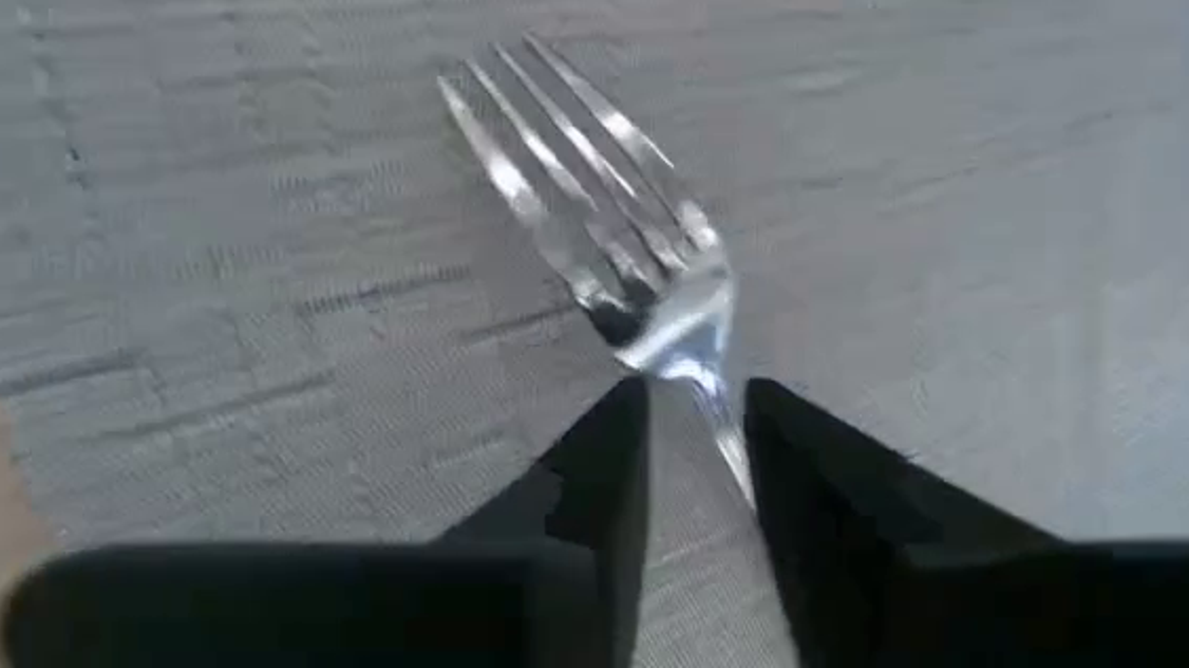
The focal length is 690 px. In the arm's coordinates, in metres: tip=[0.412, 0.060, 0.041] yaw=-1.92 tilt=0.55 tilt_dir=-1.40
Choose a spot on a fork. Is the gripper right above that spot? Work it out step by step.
Fork: at (655, 288)
Where the gripper would land: (604, 369)
Gap right in the image ≈ 0.011 m
Gap up in the image ≈ 0.017 m
Image right, in the arm's axes = (cos(yaw), sin(yaw)) = (cos(-1.92), sin(-1.92)) = (-0.342, -0.940)
Image up, in the arm's axes = (-sin(yaw), cos(yaw)) = (0.940, -0.342)
Move = gap right × image right + gap up × image up = 0.011 × (-0.342, -0.940) + 0.017 × (0.940, -0.342) = (0.012, -0.016) m
Target = tip + move = (0.412, 0.060) + (0.012, -0.016) = (0.424, 0.044) m
Distance to move = √(0.012² + (-0.016)²) = 0.02000 m
Lined up (within 0.02 m)? 0.02000 ≥ 0.02, so no
